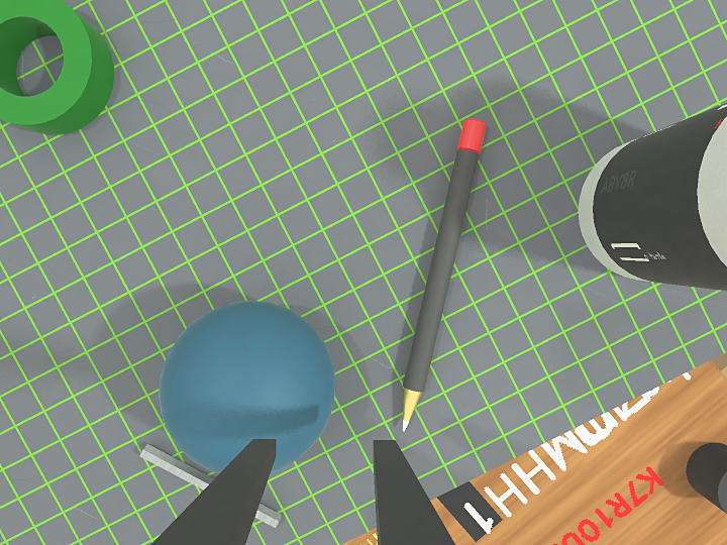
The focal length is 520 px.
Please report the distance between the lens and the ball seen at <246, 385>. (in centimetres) ~17.0cm.
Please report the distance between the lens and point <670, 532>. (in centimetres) ~24.2cm.
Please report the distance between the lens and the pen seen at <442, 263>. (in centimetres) ~22.3cm.
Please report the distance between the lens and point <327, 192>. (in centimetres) ~23.2cm.
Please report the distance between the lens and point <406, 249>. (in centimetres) ~23.3cm.
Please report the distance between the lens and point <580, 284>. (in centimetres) ~23.4cm.
